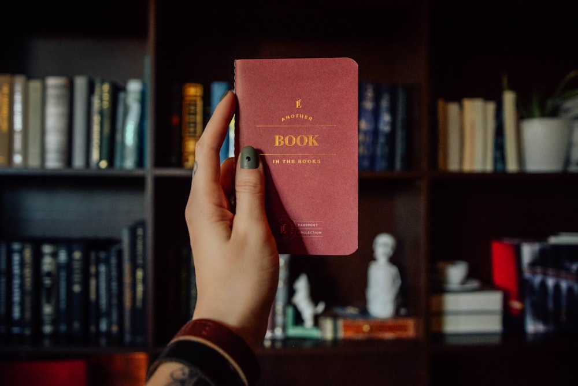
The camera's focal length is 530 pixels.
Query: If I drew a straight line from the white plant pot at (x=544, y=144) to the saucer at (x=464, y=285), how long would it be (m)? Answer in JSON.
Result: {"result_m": 0.39}
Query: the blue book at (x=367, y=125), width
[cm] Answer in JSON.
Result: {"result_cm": 4}
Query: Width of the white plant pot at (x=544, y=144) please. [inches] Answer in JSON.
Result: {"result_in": 5}
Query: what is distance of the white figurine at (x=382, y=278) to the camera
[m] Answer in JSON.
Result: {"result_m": 1.26}
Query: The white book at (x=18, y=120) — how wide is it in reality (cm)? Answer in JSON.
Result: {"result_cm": 3}
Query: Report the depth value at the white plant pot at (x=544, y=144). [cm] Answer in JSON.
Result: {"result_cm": 127}
